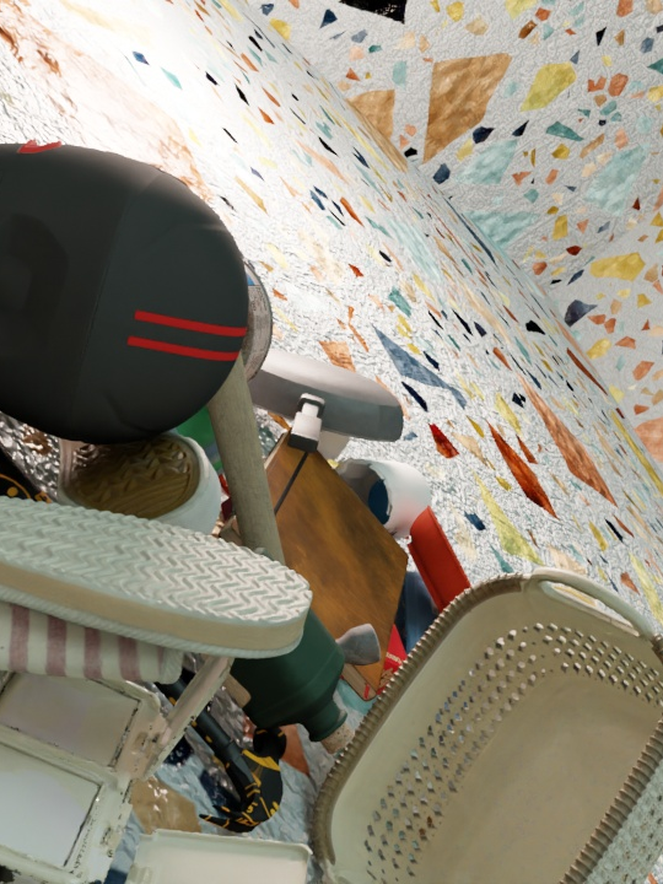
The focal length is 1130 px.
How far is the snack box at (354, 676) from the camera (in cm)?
90.4
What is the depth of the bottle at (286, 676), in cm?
70.5
